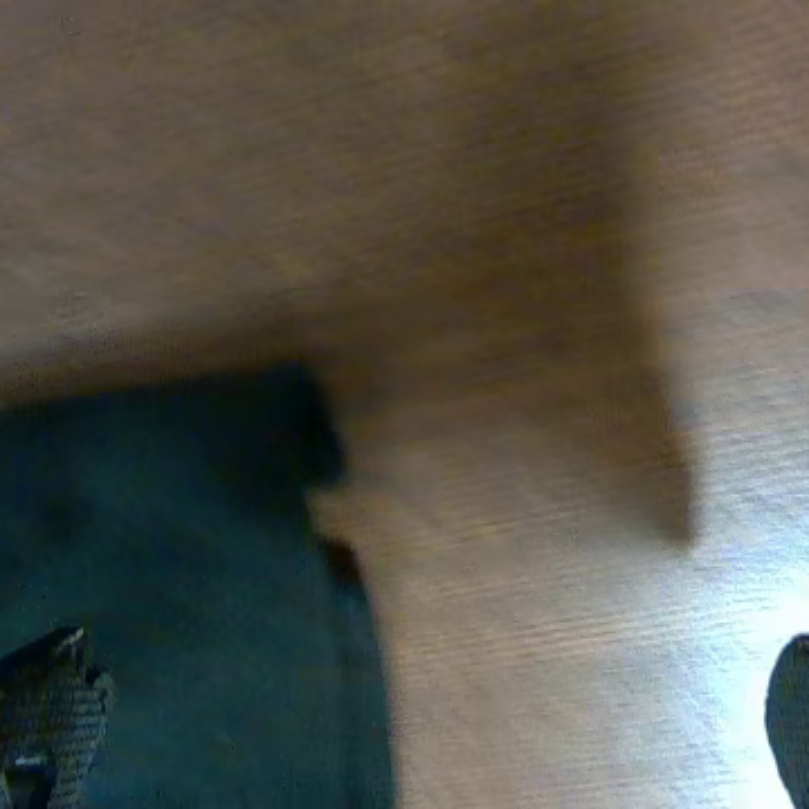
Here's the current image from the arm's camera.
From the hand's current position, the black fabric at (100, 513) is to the left.
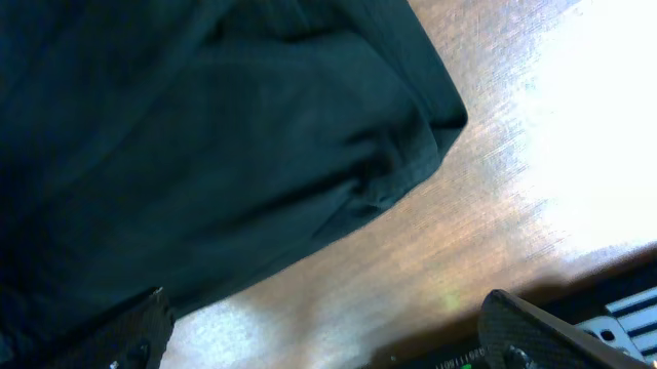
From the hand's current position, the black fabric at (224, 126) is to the left.
